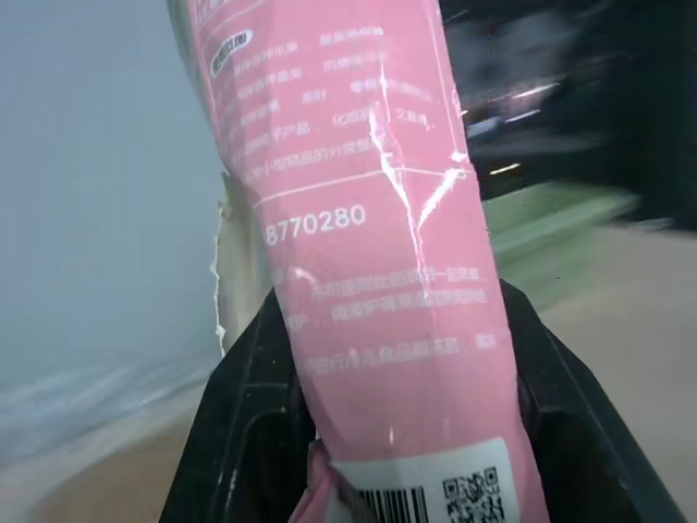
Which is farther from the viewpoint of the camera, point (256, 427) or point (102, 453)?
point (102, 453)

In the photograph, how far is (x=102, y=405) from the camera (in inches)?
18.44

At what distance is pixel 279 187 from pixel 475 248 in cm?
2.9

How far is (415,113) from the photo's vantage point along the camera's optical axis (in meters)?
0.06

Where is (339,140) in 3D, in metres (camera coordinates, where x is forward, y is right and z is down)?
(0.058, -0.001, -0.017)

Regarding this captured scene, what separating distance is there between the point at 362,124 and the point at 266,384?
0.04 m

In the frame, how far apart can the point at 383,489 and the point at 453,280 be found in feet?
0.10

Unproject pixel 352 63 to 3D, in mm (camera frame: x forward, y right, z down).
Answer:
(60, 0, -28)

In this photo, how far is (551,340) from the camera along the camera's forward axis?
0.07m

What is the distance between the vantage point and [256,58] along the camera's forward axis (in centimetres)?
6.3

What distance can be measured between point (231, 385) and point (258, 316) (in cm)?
1.3

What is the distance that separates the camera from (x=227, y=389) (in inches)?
2.44

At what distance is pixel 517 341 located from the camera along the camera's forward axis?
6.6 cm

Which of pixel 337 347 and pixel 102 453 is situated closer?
pixel 337 347

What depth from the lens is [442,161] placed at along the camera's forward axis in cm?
6.2

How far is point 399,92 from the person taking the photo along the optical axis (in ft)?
0.20

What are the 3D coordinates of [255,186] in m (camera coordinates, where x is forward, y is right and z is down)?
(0.062, -0.013, -0.011)

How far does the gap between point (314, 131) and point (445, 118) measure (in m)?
0.02

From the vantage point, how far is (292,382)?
0.197ft

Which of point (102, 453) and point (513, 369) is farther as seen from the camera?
point (102, 453)
